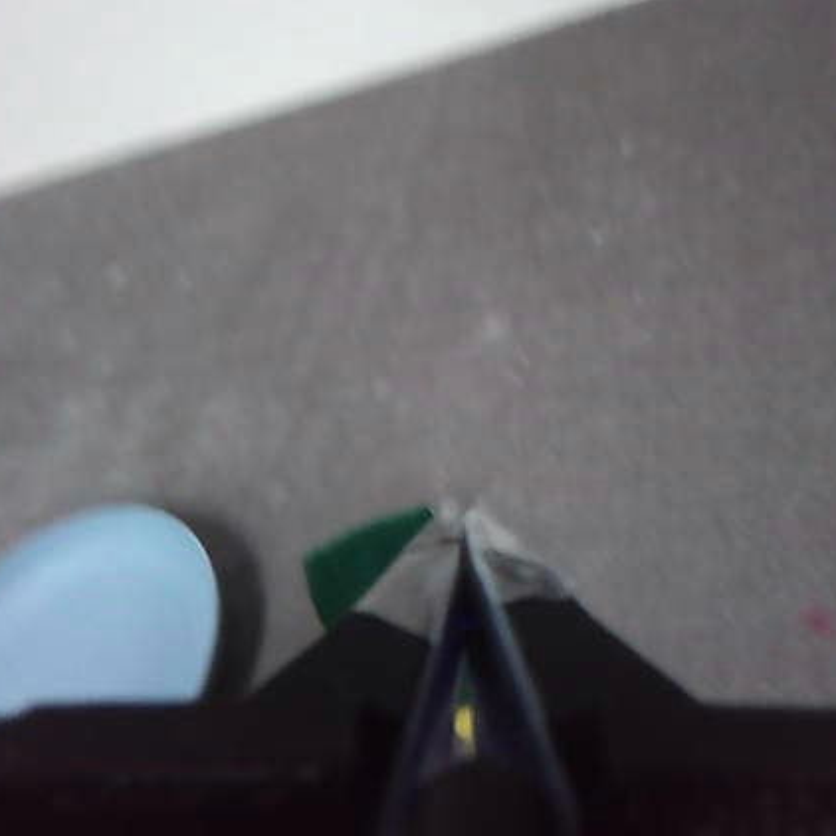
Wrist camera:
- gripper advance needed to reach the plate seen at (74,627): 290 millimetres.
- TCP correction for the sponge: Left by 48 millimetres, then down by 176 millimetres.
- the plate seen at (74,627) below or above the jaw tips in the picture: Below.
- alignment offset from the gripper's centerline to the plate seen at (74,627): Left by 213 millimetres, then down by 243 millimetres.
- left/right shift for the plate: Left by 213 millimetres.
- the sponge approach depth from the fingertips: 249 millimetres.
